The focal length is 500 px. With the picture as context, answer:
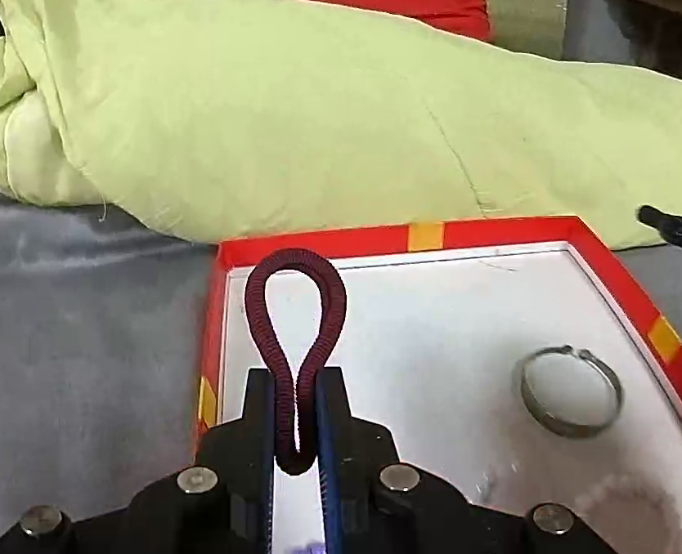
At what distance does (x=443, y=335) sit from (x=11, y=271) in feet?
1.142

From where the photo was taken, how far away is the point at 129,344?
0.294 m

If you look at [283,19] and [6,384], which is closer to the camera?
[6,384]

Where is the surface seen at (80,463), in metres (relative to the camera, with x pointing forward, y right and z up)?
(0.224, -0.133, -0.100)

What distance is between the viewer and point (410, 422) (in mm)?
247

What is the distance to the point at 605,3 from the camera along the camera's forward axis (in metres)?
0.840

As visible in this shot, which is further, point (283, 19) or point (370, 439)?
point (283, 19)

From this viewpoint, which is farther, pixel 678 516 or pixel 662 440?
pixel 662 440

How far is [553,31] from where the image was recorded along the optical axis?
0.824 meters

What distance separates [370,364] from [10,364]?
23.3 cm

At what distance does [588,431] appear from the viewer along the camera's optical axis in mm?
231

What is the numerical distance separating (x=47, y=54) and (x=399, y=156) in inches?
10.19

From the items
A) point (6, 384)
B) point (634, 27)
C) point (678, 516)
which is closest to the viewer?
point (678, 516)

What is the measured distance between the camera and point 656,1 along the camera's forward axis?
0.630 m

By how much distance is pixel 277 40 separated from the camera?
311mm

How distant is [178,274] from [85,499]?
7.25 inches

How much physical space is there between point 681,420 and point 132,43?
0.425 m

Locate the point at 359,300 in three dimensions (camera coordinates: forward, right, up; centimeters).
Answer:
(31.8, 1.2, -1.5)

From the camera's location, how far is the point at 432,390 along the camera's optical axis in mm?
262

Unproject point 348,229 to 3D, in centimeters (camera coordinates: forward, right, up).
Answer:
(33.2, 0.5, 3.2)

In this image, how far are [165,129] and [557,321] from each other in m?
0.277

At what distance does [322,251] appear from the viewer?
335mm

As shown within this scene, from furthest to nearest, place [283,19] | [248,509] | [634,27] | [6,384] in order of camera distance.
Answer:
[634,27] > [283,19] > [6,384] > [248,509]
